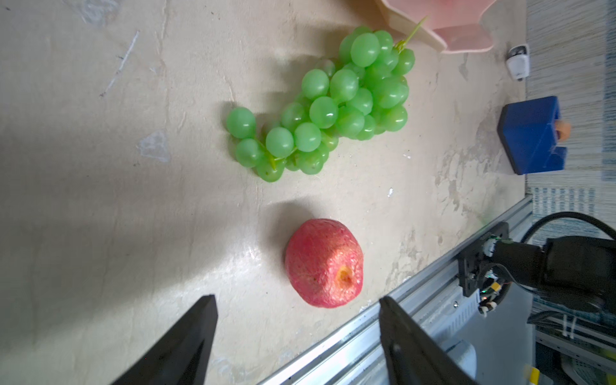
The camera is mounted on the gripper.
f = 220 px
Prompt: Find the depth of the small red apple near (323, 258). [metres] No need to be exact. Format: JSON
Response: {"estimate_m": 0.14}

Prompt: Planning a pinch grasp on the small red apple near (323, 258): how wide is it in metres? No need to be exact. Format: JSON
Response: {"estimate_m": 0.05}

